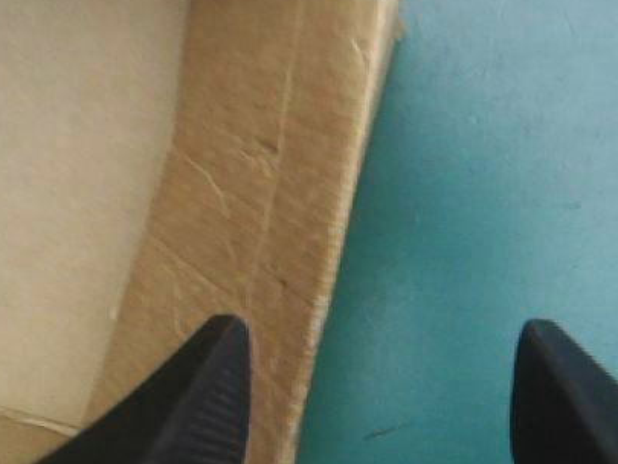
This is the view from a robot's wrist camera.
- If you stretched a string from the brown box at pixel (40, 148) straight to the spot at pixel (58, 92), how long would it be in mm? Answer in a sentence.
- The spot at pixel (58, 92) lies at a distance from the brown box at pixel (40, 148) of about 22 mm.
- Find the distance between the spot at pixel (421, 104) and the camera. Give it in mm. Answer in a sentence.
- Relative to the camera, the spot at pixel (421, 104) sits at a depth of 263 mm.
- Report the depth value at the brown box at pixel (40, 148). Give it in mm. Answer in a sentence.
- In camera coordinates, the brown box at pixel (40, 148) has a depth of 282 mm.
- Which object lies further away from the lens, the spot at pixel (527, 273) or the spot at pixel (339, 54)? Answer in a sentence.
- In terms of distance to the camera, between the spot at pixel (527, 273) and the spot at pixel (339, 54) the larger belongs to the spot at pixel (527, 273).
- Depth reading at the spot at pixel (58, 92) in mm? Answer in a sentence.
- The depth of the spot at pixel (58, 92) is 277 mm.
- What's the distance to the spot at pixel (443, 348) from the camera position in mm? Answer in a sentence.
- The spot at pixel (443, 348) has a depth from the camera of 275 mm.
